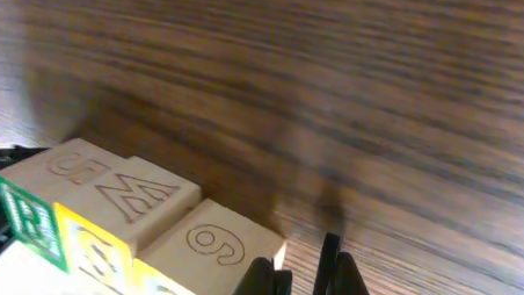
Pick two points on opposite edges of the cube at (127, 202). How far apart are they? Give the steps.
Physical span ≈ 4.0 cm
Endpoints: (81, 275), (152, 163)
Span in the image = √((152 - 81)² + (275 - 163)²) = 133 px
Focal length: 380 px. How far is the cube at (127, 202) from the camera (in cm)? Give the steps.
Distance = focal length × physical span / span in the image = 380 × 4.0 / 133 = 11.4 cm
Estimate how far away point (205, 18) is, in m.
0.094
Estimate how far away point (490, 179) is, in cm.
7.6
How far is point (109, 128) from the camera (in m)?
0.132
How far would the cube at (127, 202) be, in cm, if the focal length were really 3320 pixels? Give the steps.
Distance = focal length × physical span / span in the image = 3320 × 4.0 / 133 = 99.8 cm
